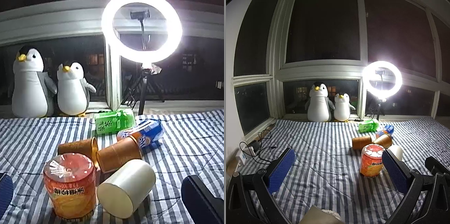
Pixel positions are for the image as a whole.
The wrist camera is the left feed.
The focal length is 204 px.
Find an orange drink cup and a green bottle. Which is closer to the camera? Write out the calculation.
Orange drink cup: at (71, 186), depth ~ 29.4 cm
Green bottle: at (115, 122), depth ~ 62.9 cm
Depths: 29.4 < 62.9
Closer to the camera: orange drink cup
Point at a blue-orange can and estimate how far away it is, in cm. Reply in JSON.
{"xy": [143, 135], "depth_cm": 51.3}
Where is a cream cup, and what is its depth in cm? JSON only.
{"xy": [127, 188], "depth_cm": 31.2}
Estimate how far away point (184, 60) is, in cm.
82.0
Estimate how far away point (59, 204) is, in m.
0.31
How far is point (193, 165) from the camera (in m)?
0.45
